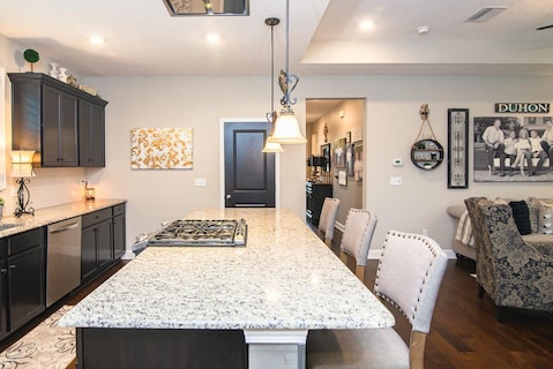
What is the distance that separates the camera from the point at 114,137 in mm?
4600

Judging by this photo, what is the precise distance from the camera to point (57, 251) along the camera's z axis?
2956mm

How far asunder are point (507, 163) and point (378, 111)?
200cm

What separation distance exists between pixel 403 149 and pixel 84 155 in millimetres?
4391

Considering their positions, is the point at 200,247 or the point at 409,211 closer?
the point at 200,247

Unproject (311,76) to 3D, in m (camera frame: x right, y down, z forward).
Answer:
(0.48, -1.57, 4.73)

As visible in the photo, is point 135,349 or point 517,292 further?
point 517,292

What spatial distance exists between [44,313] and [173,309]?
276cm

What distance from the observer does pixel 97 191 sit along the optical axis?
4635 mm

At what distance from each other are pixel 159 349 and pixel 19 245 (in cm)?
213

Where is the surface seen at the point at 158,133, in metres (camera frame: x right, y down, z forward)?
(-1.74, -0.76, 4.64)

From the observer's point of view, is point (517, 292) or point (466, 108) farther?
point (466, 108)

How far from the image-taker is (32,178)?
11.1 feet

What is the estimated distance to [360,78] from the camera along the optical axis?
481cm

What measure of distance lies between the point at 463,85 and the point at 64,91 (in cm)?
530

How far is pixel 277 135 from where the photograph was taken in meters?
2.24

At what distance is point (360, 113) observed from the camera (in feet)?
18.5

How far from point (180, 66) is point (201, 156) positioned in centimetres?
129

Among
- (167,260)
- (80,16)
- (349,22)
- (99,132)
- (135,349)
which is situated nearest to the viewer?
(135,349)

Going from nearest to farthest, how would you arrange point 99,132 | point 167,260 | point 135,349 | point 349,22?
point 135,349
point 167,260
point 349,22
point 99,132

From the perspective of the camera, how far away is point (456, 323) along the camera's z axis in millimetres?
3042

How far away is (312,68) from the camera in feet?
14.2

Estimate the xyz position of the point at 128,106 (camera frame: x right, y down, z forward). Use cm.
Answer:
(-219, -115, 461)
